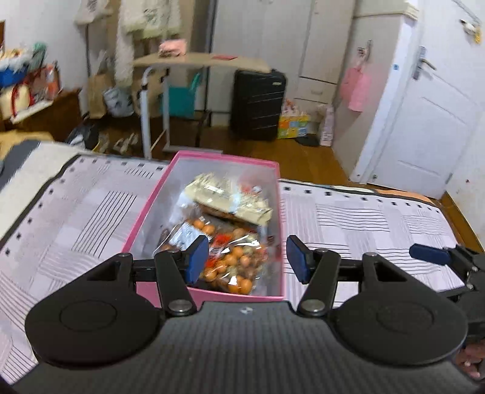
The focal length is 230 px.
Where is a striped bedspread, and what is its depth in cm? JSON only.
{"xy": [364, 224], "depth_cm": 48.6}
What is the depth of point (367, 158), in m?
1.336
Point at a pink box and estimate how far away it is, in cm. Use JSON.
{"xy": [152, 209], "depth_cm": 33.9}
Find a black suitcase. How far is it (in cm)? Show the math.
Pixel: (258, 105)
Edge pixels: (231, 101), (281, 106)
Apparent size = sqrt((281 - 231)^2 + (106 - 101)^2) = 50 px
Actual size: about 35.2 cm
Depth = focal length * actual size / apparent size = 230 * 35.2 / 50 = 161.9 cm
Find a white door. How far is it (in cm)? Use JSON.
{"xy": [424, 121], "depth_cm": 109.9}
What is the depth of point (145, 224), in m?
0.317
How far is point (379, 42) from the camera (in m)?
1.024
